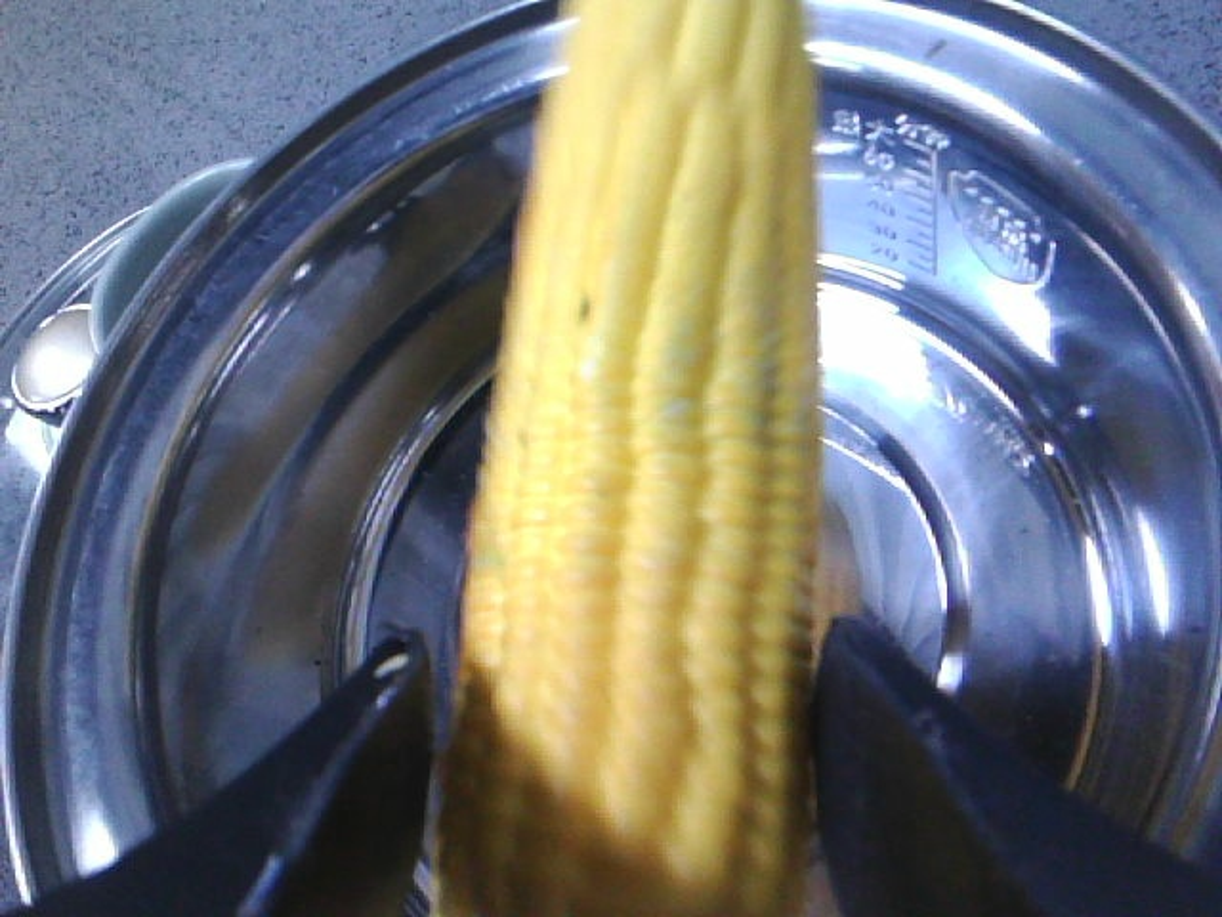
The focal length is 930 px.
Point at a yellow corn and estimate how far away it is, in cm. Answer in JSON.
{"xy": [659, 440], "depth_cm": 10.8}
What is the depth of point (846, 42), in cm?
18.9
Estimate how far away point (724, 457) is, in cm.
10.7
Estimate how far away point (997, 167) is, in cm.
17.8
